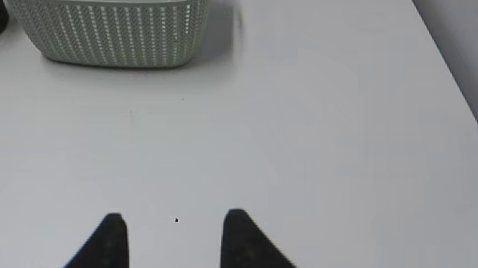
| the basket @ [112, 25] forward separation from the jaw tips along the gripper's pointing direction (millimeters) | 332 |
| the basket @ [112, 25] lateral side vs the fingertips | left |
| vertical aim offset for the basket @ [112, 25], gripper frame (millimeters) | up by 5 |
